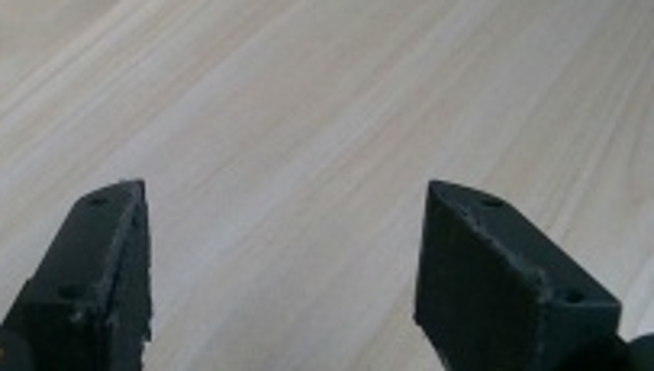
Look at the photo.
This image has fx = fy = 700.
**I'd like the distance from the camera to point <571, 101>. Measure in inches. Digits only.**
9.1

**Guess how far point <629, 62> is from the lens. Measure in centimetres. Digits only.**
24.6

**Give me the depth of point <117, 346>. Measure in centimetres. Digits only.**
7.6

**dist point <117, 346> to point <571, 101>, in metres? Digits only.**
0.189

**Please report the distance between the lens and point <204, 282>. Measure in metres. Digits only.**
0.171

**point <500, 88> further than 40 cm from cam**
No.

